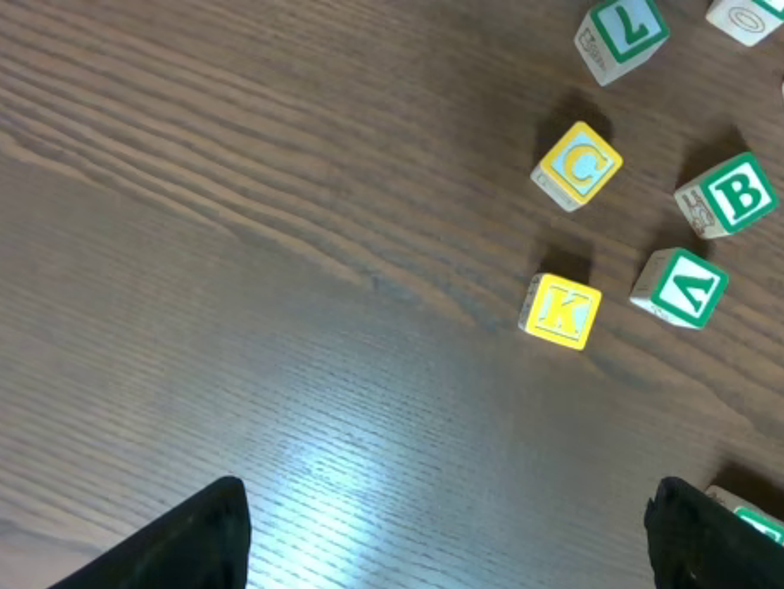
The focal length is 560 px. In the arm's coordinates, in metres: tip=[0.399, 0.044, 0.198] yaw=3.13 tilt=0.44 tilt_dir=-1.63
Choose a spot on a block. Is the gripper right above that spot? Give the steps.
Block: at (562, 301)
Where the gripper would land: (433, 368)
Offset right in the image ≈ 0.061 m
Offset up in the image ≈ 0.037 m
Image right, in the arm's axes = (cos(yaw), sin(yaw)) = (cos(3.13), sin(3.13)) = (-1.000, 0.012)
Image up, in the arm's axes = (-sin(yaw), cos(yaw)) = (-0.012, -1.000)
Move = offset right × image right + offset up × image up = 0.061 × (-1.000, 0.012) + 0.037 × (-0.012, -1.000) = (-0.061, -0.036) m
Target = tip + move = (0.399, 0.044) + (-0.061, -0.036) = (0.338, 0.008) m
Distance to move = √((-0.061)² + (-0.036)²) = 0.071 m
Lined up (within 0.02 m)? 0.071 ≥ 0.02, so no
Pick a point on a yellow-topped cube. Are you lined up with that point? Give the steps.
Yellow-topped cube: at (581, 164)
Where the gripper would land: (433, 368)
Offset right in the image ≈ 0.069 m
Offset up in the image ≈ 0.101 m
Image right, in the arm's axes = (cos(yaw), sin(yaw)) = (cos(3.13), sin(3.13)) = (-1.000, 0.012)
Image up, in the arm's axes = (-sin(yaw), cos(yaw)) = (-0.012, -1.000)
Move = offset right × image right + offset up × image up = 0.069 × (-1.000, 0.012) + 0.101 × (-0.012, -1.000) = (-0.070, -0.100) m
Target = tip + move = (0.399, 0.044) + (-0.070, -0.100) = (0.329, -0.056) m
Distance to move = √((-0.070)² + (-0.100)²) = 0.122 m
Lined up (within 0.02 m)? 0.122 ≥ 0.02, so no
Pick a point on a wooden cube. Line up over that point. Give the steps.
Wooden cube: at (679, 285)
Where the gripper would land: (433, 368)
Offset right in the image ≈ 0.117 m
Offset up in the image ≈ 0.044 m
Image right, in the arm's axes = (cos(yaw), sin(yaw)) = (cos(3.13), sin(3.13)) = (-1.000, 0.012)
Image up, in the arm's axes = (-sin(yaw), cos(yaw)) = (-0.012, -1.000)
Move = offset right × image right + offset up × image up = 0.117 × (-1.000, 0.012) + 0.044 × (-0.012, -1.000) = (-0.118, -0.043) m
Target = tip + move = (0.399, 0.044) + (-0.118, -0.043) = (0.281, 0.001) m
Distance to move = √((-0.118)² + (-0.043)²) = 0.126 m
Lined up before the move (within 0.02 m)? 0.126 ≥ 0.02, so no
